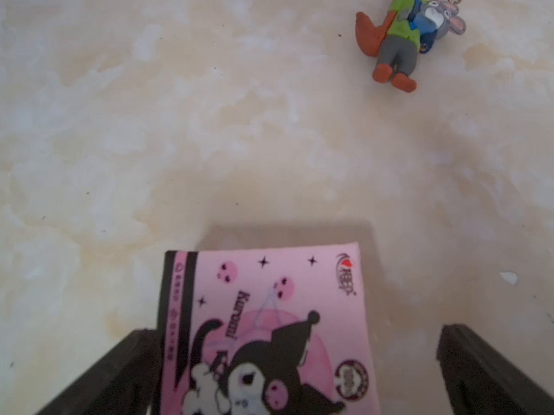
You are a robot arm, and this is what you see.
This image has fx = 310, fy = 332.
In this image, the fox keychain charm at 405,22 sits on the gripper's right.
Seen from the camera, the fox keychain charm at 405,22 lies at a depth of 159 mm.
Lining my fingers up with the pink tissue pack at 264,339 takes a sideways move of 10 mm to the left.
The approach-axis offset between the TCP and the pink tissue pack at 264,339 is 6 mm.
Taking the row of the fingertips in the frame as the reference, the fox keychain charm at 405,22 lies above it.
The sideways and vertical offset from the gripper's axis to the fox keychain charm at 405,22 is 56 mm to the right and 84 mm up.
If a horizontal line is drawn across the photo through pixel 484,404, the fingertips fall above it.
